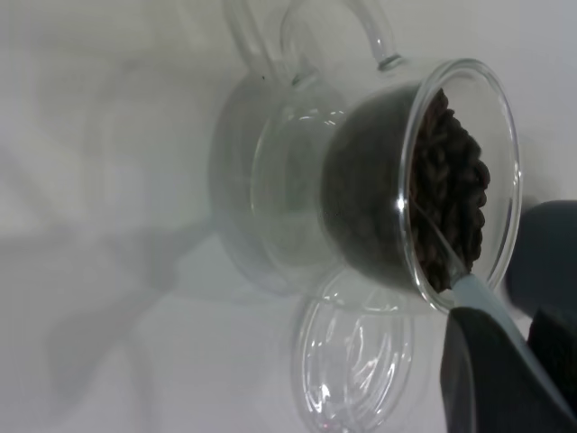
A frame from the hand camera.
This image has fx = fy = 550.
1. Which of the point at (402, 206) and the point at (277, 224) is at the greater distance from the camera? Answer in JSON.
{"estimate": "point at (277, 224)"}
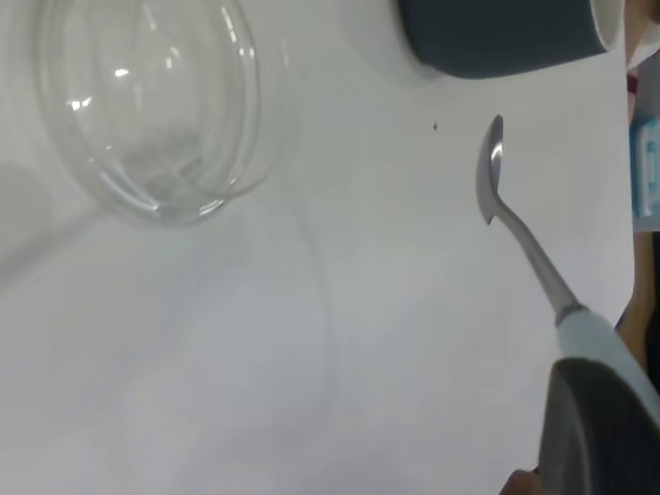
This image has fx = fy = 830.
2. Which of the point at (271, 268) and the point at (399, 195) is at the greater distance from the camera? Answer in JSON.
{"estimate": "point at (399, 195)"}
